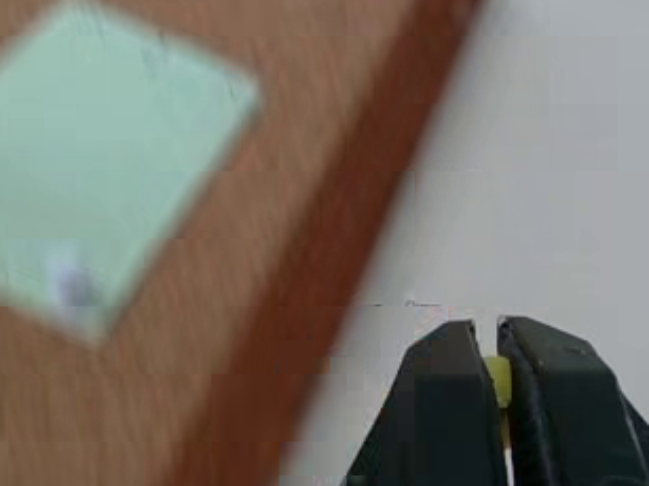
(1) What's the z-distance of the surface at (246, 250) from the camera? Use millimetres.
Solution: 170 millimetres
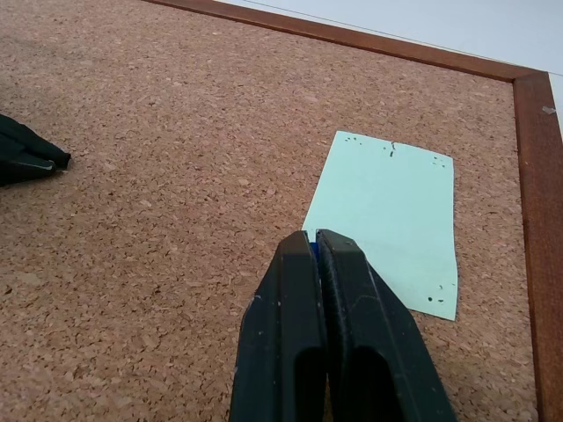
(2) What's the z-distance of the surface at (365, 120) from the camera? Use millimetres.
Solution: 159 millimetres
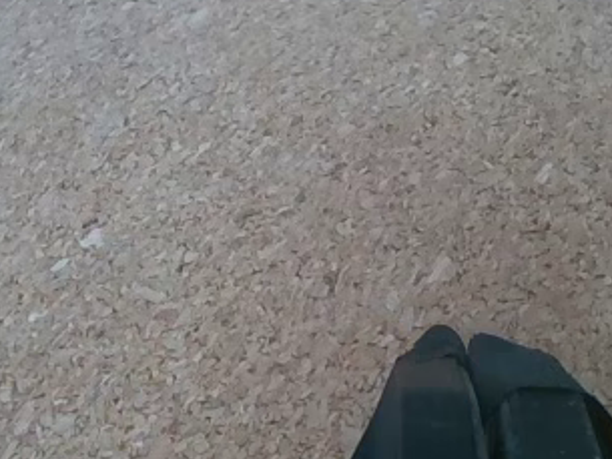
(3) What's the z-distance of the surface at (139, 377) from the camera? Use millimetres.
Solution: 118 millimetres
